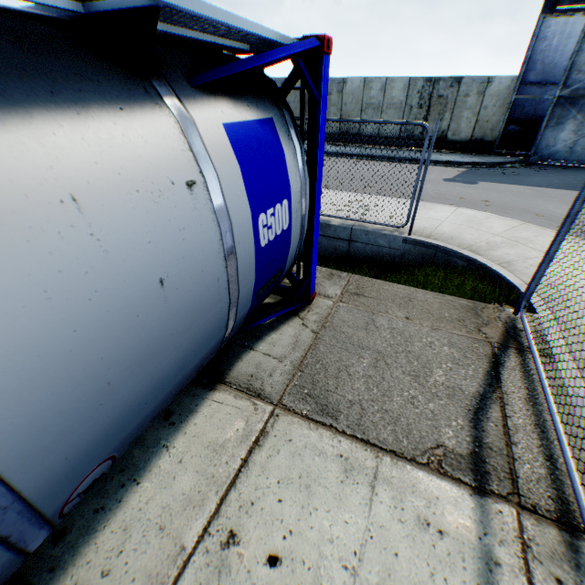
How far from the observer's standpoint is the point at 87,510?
217cm

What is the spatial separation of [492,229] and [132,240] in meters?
7.79

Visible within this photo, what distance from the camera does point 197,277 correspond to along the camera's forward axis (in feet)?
6.17

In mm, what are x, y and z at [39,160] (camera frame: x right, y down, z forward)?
(-972, -508, 1125)

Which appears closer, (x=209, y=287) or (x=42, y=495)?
(x=42, y=495)

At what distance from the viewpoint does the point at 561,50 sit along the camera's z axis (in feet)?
42.1

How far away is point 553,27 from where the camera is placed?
12617 millimetres

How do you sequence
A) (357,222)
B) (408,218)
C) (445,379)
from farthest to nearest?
(357,222) → (408,218) → (445,379)

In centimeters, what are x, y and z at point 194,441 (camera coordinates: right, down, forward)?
(-87, 133, 260)

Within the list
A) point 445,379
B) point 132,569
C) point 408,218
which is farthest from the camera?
point 408,218

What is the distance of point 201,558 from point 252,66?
3.50 m

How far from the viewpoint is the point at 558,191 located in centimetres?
1051

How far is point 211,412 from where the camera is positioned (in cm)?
285

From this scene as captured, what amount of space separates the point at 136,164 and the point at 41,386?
42.3 inches

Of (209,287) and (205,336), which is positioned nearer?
(209,287)

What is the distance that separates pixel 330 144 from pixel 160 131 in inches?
748

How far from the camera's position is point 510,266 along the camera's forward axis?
5379mm

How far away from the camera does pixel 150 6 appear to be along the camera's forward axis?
4.77ft

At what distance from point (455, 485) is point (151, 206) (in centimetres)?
296

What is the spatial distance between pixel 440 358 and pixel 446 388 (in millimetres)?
445

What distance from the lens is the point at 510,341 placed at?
372cm

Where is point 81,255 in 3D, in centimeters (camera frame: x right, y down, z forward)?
(-89, -16, 123)

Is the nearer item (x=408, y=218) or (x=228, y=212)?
(x=228, y=212)
